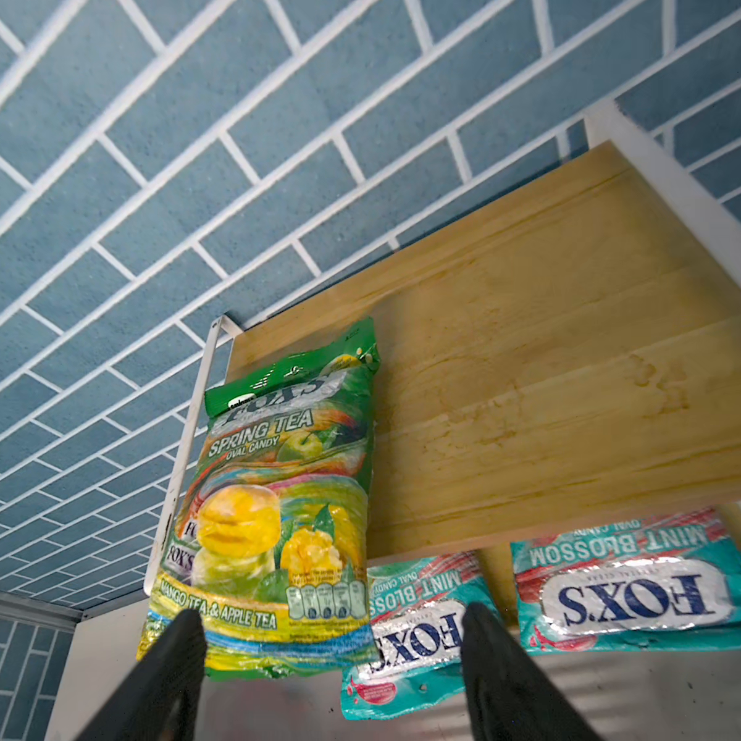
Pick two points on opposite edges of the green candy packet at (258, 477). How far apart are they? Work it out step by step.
True size ~ 16.4 cm
Edge pixels: (258, 677), (259, 369)
Size in pixels = sqrt((259 - 258)**2 + (677 - 369)**2) = 308 px
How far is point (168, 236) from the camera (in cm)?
31.4
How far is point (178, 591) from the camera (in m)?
0.206
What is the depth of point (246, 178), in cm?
28.8
